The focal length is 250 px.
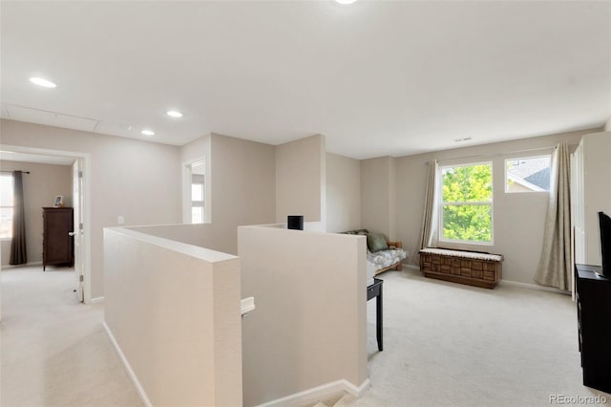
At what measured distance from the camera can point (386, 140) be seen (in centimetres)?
450

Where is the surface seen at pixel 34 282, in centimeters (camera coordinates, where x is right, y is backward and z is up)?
(-485, -455, -141)

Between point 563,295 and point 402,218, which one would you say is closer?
point 563,295

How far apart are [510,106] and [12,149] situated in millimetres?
6034

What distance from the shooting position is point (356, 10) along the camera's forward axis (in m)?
1.45

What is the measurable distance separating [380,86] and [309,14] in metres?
1.14

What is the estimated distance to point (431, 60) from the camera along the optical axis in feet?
6.42

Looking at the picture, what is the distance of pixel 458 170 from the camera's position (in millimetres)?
5242

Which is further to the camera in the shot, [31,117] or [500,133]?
[500,133]

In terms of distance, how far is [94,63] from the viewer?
1.96m

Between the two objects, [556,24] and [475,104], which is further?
[475,104]

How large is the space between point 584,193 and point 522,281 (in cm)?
223

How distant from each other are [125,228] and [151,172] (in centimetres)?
188

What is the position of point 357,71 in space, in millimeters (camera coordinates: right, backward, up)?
(432, -2107, 1098)

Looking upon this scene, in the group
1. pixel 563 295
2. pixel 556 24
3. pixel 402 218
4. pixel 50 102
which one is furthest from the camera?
pixel 402 218

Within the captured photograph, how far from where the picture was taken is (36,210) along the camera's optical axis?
5.94m

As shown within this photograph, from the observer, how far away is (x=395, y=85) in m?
2.37

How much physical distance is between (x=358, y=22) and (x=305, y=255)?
5.85 ft

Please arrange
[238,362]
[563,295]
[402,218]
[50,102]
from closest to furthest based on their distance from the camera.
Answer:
[238,362] → [50,102] → [563,295] → [402,218]

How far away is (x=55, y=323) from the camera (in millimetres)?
2967

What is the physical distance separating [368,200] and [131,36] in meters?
5.44

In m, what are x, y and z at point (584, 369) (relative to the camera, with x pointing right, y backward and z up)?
(2.21, -2.01, -1.31)

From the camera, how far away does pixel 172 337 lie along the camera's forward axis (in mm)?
1346
